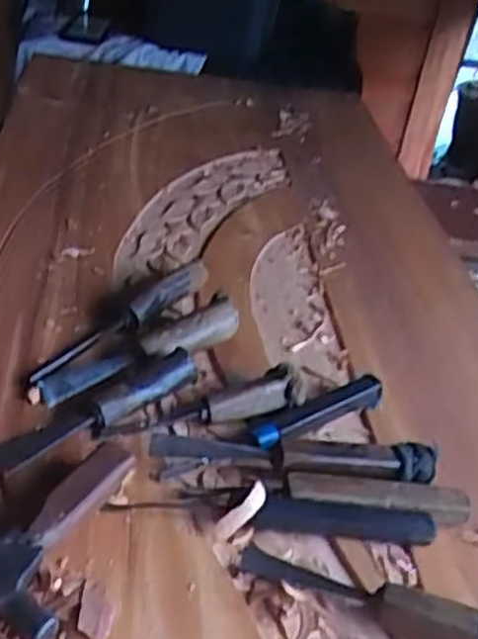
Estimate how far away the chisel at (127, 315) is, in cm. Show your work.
Edge pixels: (26, 376), (206, 271)
True size ≈ 19.8 cm
Apparent size = √((206 - 26)² + (376 - 271)²) = 208 px
Focal length ≈ 770 px
Distance from the camera = focal length · true size / apparent size = 770 · 19.8 / 208 = 73.3 cm
